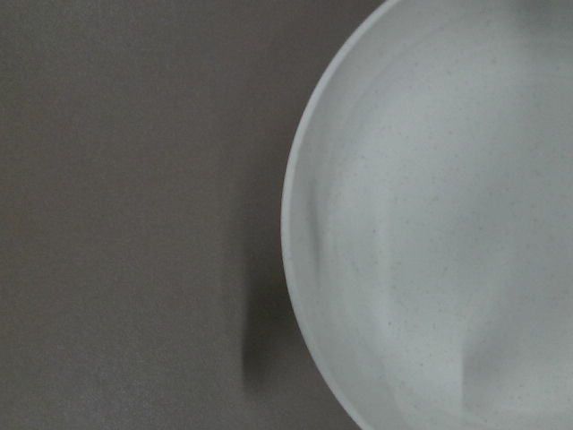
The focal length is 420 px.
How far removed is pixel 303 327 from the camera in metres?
0.141

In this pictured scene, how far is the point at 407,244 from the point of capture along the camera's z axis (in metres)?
0.165

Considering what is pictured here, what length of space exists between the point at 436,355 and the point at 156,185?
13.3 centimetres

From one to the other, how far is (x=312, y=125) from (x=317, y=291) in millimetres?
60

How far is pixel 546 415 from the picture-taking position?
0.533 ft

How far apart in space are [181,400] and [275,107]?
0.128m

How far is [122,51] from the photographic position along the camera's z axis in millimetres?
174

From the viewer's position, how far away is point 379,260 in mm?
165

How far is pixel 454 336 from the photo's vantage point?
165 millimetres

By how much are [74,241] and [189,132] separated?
67mm

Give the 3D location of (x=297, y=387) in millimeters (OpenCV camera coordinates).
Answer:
(4, 70, 171)

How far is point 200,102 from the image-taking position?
0.568 feet

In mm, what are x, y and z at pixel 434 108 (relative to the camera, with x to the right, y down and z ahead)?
(58, -43, 165)

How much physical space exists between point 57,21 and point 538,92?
0.655ft

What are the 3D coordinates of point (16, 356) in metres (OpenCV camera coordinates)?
(-0.115, 0.060, 0.177)

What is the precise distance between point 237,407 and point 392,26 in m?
0.159

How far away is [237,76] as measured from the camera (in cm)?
17.2

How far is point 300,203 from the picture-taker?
0.487 feet
